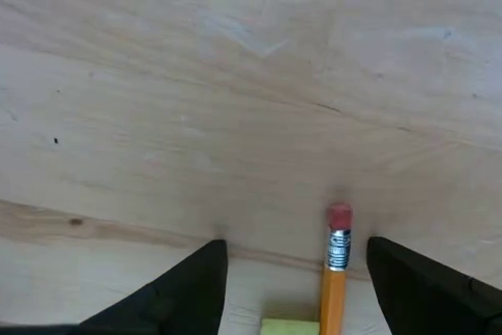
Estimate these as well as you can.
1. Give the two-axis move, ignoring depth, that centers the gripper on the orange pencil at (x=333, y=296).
right by 0.012m, then down by 0.013m
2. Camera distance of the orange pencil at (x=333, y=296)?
approximately 0.107m
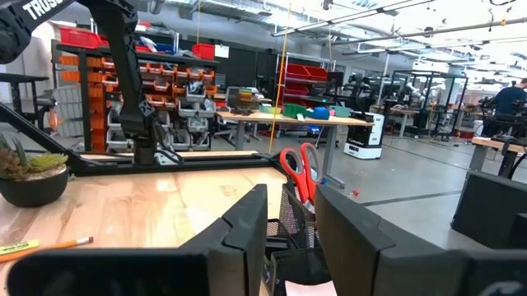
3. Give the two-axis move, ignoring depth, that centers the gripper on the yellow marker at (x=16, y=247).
left by 0.349m, then down by 0.197m
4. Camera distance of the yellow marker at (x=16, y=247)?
approximately 0.358m
